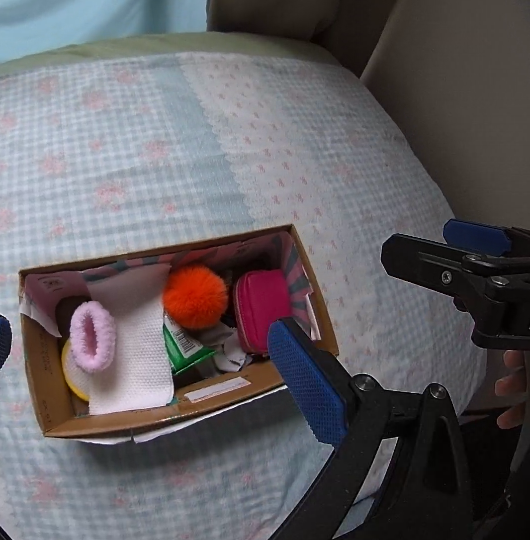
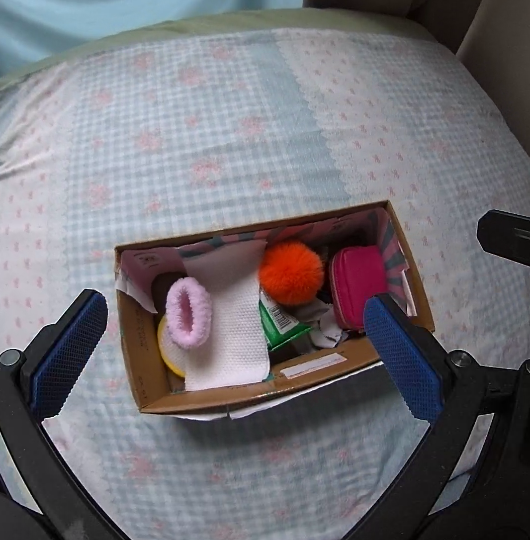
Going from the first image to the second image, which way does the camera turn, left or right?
Left.
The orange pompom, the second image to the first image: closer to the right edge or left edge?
Left edge.
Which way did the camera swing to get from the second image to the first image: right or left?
Right.
